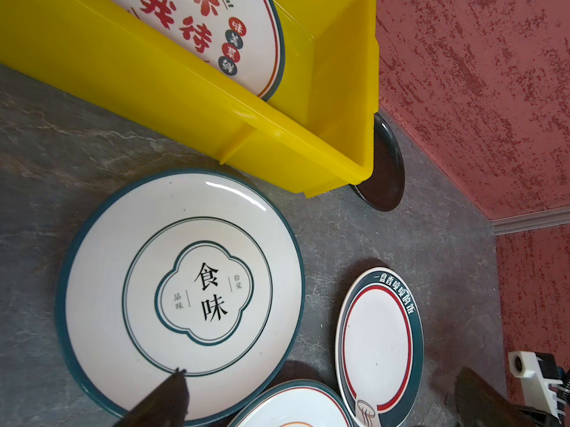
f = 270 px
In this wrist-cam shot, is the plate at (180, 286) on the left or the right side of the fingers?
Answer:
Left
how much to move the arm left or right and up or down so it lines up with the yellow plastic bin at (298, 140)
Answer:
0.5 in to the left and 2.1 in up
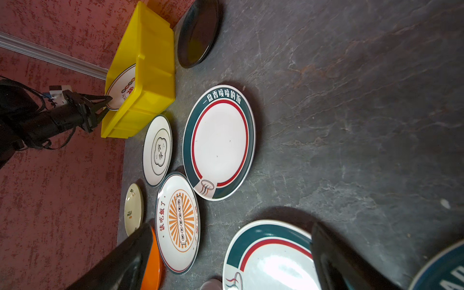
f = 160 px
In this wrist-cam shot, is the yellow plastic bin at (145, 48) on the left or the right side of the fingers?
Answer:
Left
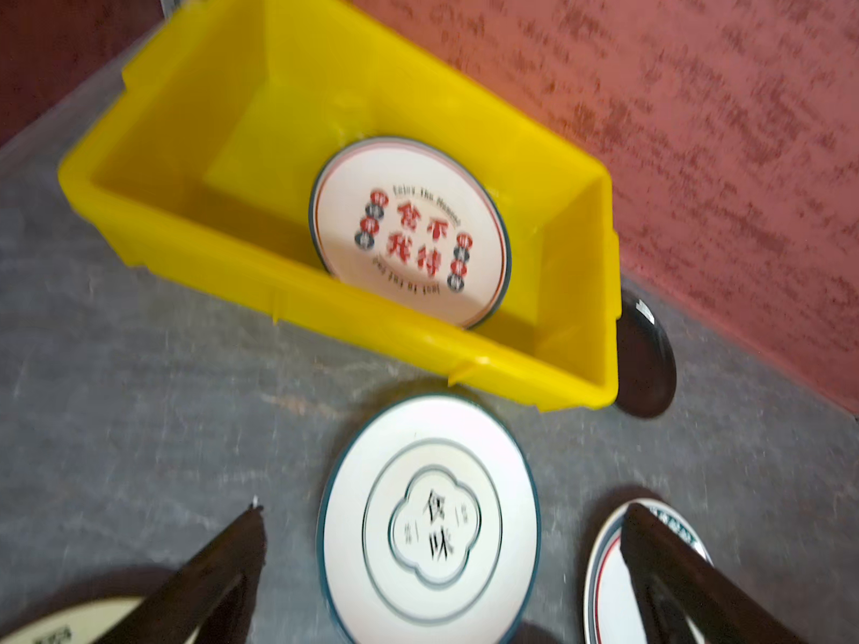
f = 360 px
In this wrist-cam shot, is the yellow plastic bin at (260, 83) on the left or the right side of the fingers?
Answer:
Left
